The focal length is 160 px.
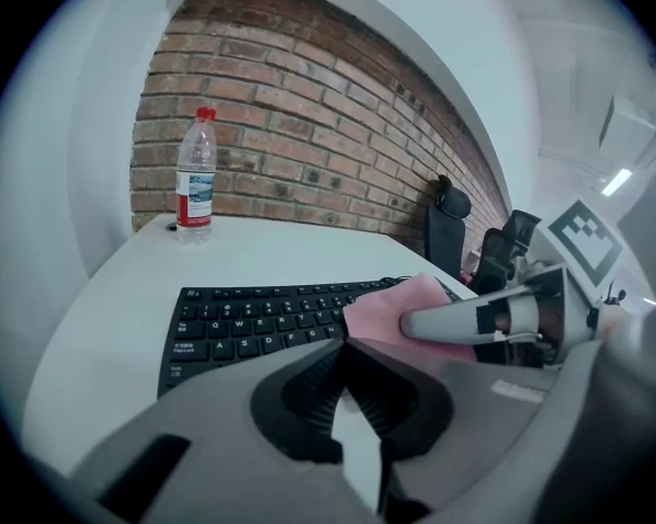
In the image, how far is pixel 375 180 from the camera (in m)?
0.549

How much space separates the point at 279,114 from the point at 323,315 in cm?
48.4

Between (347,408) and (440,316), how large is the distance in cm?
10.8

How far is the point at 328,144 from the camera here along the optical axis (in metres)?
0.426

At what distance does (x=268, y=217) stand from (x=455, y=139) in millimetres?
972

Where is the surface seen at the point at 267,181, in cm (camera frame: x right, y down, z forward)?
(-17.0, -22.1, 41.8)

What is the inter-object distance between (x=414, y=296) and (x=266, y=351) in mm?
136

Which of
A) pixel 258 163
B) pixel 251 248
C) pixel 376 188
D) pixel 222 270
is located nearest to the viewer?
pixel 222 270

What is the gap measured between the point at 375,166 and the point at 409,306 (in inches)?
21.54

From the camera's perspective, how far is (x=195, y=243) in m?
0.259

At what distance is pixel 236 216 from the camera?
43.0cm

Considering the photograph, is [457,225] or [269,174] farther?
[457,225]

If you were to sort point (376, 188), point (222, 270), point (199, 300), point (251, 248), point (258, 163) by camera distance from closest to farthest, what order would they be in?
1. point (199, 300)
2. point (222, 270)
3. point (251, 248)
4. point (258, 163)
5. point (376, 188)

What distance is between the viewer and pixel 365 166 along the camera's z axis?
0.506m

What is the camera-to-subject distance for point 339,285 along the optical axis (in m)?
0.219

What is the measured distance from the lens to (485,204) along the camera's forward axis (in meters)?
1.062

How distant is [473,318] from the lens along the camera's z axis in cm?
8.4

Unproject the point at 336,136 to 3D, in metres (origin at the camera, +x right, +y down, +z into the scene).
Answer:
(0.019, -0.374, 0.421)

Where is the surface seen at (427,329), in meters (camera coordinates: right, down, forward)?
(0.075, 0.053, 0.109)

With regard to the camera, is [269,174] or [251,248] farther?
[269,174]

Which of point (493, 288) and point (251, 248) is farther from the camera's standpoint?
point (493, 288)

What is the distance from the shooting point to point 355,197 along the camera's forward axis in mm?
556

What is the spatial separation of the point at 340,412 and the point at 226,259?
10.30 inches
